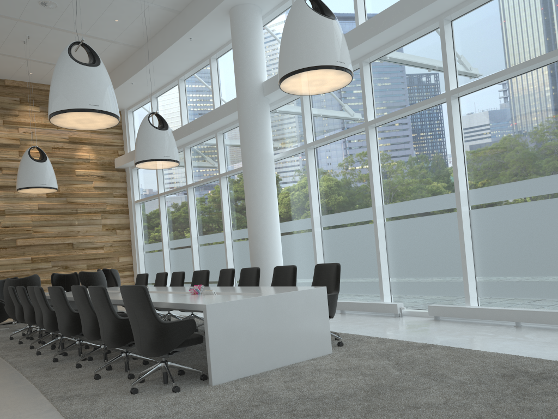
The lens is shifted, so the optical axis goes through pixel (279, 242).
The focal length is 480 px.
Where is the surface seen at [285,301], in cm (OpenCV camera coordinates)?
(6, 60, 489)

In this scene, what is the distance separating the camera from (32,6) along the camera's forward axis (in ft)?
33.0

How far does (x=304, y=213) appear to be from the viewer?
9.73m

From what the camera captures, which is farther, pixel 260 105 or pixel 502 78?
pixel 260 105

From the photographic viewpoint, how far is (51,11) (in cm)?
1029

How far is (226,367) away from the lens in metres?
4.42

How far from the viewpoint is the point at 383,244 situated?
8047 mm

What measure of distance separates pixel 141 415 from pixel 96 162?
12.8 metres

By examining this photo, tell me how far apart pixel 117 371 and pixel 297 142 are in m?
6.06

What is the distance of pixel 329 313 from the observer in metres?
5.60

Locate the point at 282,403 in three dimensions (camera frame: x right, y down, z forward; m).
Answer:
(0.03, 1.21, 3.64)

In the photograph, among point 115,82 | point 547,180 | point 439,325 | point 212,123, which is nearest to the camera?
point 547,180

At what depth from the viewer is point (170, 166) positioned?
383 inches

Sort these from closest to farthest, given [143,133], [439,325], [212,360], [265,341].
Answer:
1. [212,360]
2. [265,341]
3. [439,325]
4. [143,133]

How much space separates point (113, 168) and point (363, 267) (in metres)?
9.94

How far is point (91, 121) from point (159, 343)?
3583 mm

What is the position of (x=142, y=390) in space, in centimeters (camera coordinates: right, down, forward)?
(-123, 133, 436)

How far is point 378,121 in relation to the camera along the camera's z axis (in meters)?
7.84

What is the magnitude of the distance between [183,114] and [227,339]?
987 cm

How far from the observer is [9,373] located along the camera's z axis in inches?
224

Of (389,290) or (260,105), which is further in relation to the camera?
(260,105)

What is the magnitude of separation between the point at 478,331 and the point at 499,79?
321 centimetres

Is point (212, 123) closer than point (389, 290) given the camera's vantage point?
No
